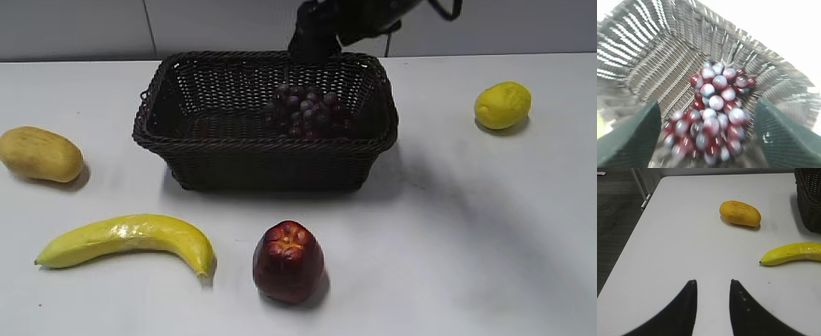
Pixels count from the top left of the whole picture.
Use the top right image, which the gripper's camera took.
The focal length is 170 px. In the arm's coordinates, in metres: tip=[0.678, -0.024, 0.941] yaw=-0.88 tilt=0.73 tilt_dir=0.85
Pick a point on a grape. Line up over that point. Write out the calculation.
Grape: at (712, 112)
Spot straight below the gripper: (718, 119)
Error right in the picture ≈ -0.007 m
Error up in the picture ≈ 0.010 m
Picture right, in the arm's axes = (cos(yaw), sin(yaw)) = (cos(-0.88), sin(-0.88)) = (0.637, -0.771)
Picture up, in the arm's axes = (-sin(yaw), cos(yaw)) = (0.771, 0.637)
Move = error right × picture right + error up × picture up = -0.007 × (0.637, -0.771) + 0.010 × (0.771, 0.637) = (0.003, 0.012) m
New position = tip + move = (0.678, -0.024) + (0.003, 0.012) = (0.681, -0.012) m
Length of the move = √(0.003² + 0.012²) = 0.012 m
Lined up to begin with (within 0.02 m)? 0.012 < 0.02, so yes
